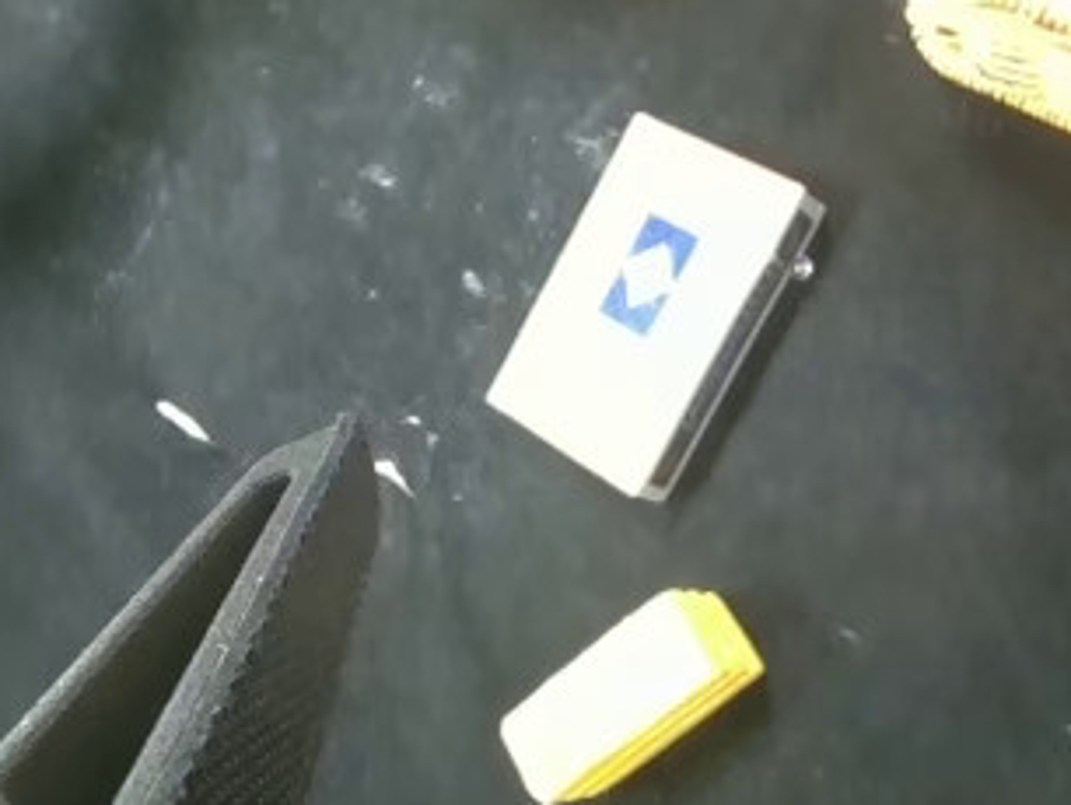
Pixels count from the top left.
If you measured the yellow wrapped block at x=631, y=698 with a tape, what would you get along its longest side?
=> Roughly 0.072 m.
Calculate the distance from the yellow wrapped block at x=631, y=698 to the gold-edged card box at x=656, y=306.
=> Roughly 0.112 m.
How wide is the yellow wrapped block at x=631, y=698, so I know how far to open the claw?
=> Roughly 0.035 m.
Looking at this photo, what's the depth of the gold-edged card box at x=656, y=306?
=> Roughly 0.328 m.
